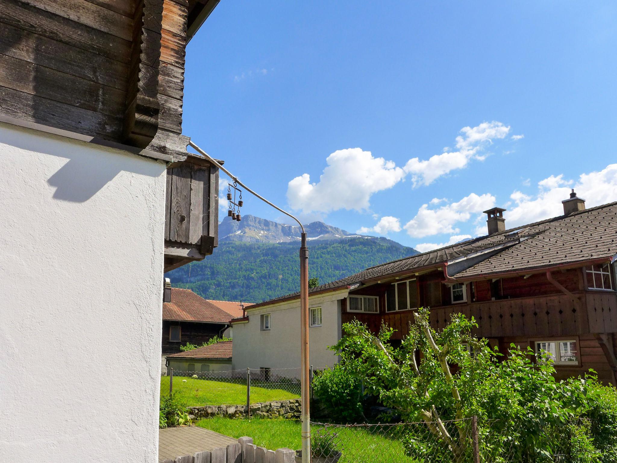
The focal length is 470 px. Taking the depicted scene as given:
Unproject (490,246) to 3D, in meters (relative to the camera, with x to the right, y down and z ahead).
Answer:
(7.59, 0.62, 19.78)

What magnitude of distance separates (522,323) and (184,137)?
14.3m

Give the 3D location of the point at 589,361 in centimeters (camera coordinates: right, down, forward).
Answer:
(862, 399, 1455)

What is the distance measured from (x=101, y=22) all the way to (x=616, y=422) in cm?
910

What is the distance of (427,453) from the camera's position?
6461mm

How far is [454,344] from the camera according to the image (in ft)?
23.9

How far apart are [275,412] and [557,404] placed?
1162cm

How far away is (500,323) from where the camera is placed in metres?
16.2

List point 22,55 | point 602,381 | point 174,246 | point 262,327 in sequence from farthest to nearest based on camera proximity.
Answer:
point 262,327, point 602,381, point 174,246, point 22,55

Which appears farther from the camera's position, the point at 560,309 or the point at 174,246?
the point at 560,309

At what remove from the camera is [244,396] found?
17609 millimetres

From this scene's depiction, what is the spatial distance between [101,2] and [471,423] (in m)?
6.36

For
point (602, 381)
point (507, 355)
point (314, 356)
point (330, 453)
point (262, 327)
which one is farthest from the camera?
point (262, 327)

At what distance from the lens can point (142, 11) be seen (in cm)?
440

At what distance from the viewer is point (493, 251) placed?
1962 centimetres

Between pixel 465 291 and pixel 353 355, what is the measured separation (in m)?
11.7

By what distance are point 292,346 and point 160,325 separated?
782 inches

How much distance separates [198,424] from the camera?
13.6 m

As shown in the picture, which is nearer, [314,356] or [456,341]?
[456,341]

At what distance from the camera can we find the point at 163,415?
12383mm

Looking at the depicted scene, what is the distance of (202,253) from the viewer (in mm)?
7016

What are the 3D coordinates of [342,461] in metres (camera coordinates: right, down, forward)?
(0.63, 4.27, 8.84)

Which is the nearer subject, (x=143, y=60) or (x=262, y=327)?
(x=143, y=60)
